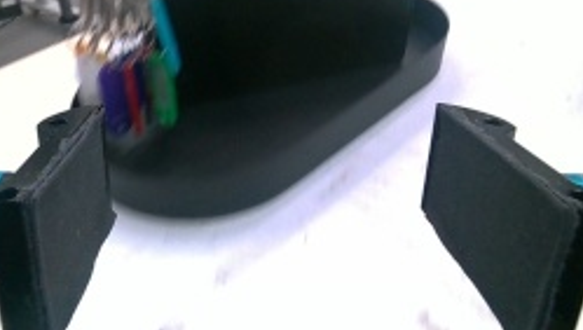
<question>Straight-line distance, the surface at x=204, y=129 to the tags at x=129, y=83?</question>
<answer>6.8 centimetres</answer>
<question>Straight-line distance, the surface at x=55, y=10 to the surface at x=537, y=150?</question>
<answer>186.8 centimetres</answer>
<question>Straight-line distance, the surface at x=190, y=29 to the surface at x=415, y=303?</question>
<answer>19.7 centimetres</answer>
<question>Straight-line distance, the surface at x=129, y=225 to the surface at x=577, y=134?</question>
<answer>27.1 centimetres</answer>
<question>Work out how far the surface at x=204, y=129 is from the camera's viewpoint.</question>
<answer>32.7 centimetres</answer>
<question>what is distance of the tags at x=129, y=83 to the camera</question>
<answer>27.3 centimetres</answer>
